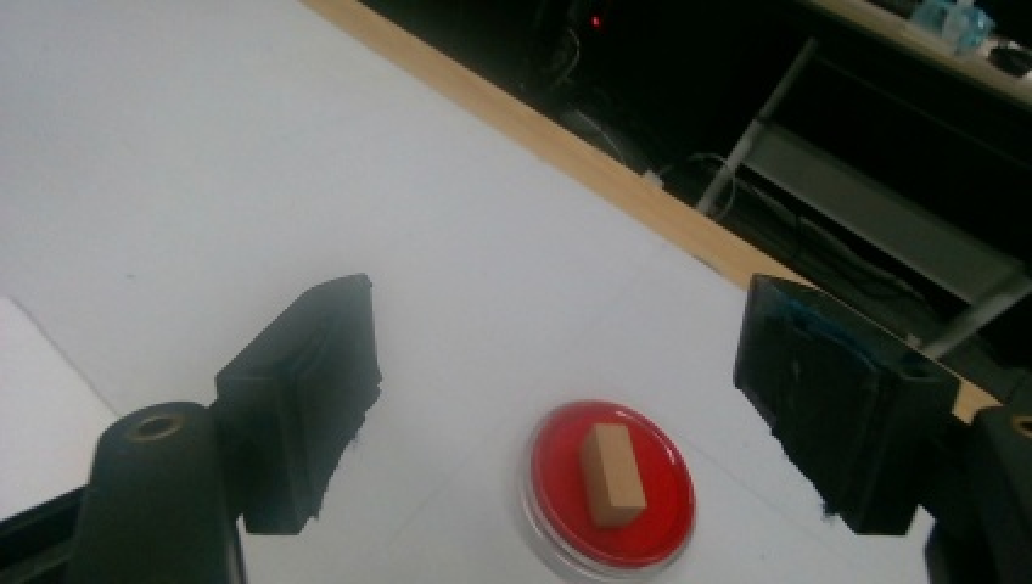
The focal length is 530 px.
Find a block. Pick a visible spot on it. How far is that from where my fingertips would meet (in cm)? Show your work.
Where the fingertips would meet: pixel (557, 322), depth ≈ 11.2 cm
Block: pixel (617, 504), depth ≈ 20.0 cm
Forward = object depth − fingertip depth = 20.0 − 11.2 = 8.8 cm
Right of the fingertips ≈ 3.0 cm
Down from the fingertips ≈ 7.4 cm
Total distance = √(forward² + right² + down²) = √(8.8² + 3.0² + 7.4²) = 11.9 cm
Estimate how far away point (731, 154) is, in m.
1.545
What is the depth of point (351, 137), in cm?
37.9
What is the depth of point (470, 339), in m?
0.283
